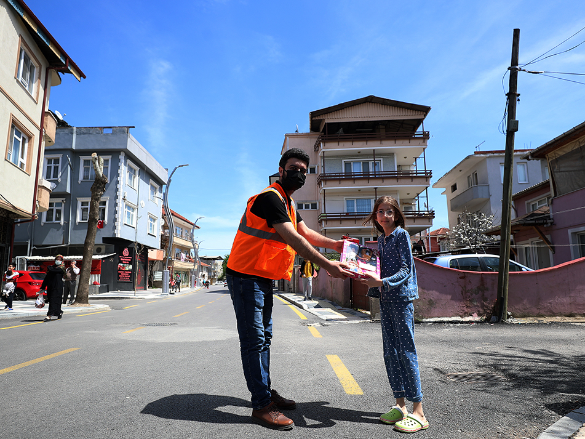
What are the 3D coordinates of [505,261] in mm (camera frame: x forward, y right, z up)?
(10590, 5293, -1062)

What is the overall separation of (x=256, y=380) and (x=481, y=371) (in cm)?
304

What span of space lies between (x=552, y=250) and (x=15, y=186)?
22.3m

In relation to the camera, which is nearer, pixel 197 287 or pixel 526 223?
pixel 526 223

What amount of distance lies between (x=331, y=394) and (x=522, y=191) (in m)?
23.1

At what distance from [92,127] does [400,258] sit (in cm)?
3374

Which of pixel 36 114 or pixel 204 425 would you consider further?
pixel 36 114

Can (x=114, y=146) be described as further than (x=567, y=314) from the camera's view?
Yes

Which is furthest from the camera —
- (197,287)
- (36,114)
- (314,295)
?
(197,287)

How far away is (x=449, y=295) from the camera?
10628 mm

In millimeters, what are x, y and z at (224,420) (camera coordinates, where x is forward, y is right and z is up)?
(3098, -508, -1507)

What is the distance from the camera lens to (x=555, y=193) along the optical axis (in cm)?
1827

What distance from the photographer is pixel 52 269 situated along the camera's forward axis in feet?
38.1

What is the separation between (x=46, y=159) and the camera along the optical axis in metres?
31.6

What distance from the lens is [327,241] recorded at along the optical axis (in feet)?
12.3

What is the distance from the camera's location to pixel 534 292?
1080 cm

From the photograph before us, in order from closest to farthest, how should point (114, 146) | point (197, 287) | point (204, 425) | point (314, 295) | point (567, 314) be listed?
point (204, 425)
point (567, 314)
point (314, 295)
point (114, 146)
point (197, 287)

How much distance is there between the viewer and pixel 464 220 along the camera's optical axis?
3203cm

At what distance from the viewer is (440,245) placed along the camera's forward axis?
41377 millimetres

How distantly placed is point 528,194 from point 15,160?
81.3 ft

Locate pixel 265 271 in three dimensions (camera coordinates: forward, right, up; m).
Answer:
(3.24, -0.21, -0.41)

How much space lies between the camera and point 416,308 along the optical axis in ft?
34.2

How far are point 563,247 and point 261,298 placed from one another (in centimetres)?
1825
